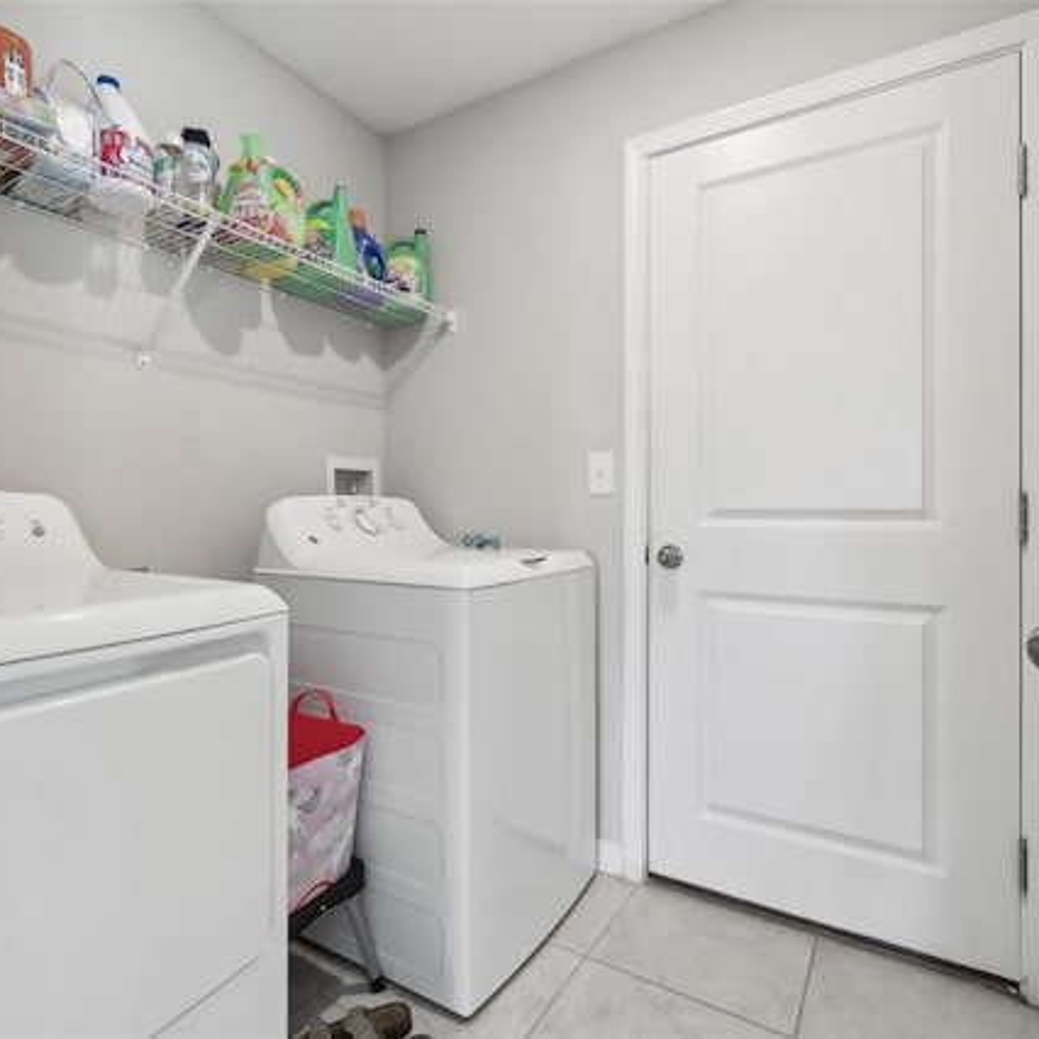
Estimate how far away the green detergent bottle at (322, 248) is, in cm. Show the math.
Edge pixels: (346, 188), (305, 296)
True size ≈ 33.7 cm
Size in pixels = sqrt((346 - 305)^2 + (296 - 188)^2) = 116 px
Focal length ≈ 660 px
Depth = focal length * true size / size in pixels = 660 * 33.7 / 116 = 191.7 cm
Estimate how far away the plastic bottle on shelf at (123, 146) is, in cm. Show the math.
Edge pixels: (115, 77), (110, 215)
True size ≈ 29.1 cm
Size in pixels = sqrt((115 - 110)^2 + (215 - 77)^2) = 138 px
Depth = focal length * true size / size in pixels = 660 * 29.1 / 138 = 139.2 cm
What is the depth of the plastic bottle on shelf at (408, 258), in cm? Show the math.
Edge pixels: (415, 228), (420, 298)
True size ≈ 23.4 cm
Size in pixels = sqrt((420 - 415)^2 + (298 - 228)^2) = 70 px
Depth = focal length * true size / size in pixels = 660 * 23.4 / 70 = 220.6 cm
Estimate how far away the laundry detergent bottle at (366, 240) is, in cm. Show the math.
Edge pixels: (359, 208), (380, 281)
True size ≈ 23.6 cm
Size in pixels = sqrt((380 - 359)^2 + (281 - 208)^2) = 76 px
Depth = focal length * true size / size in pixels = 660 * 23.6 / 76 = 204.9 cm
